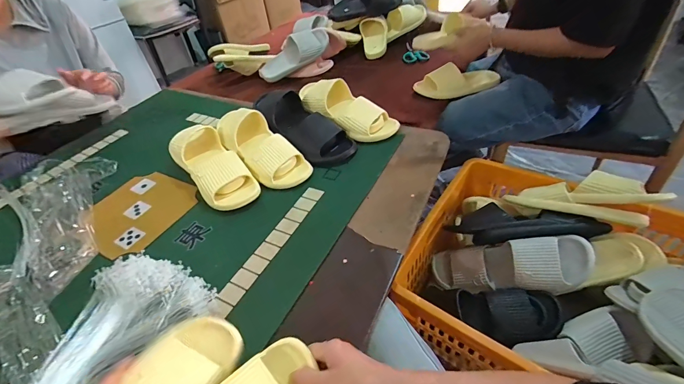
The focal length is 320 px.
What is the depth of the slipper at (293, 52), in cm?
106.6
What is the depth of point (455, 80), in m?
0.827
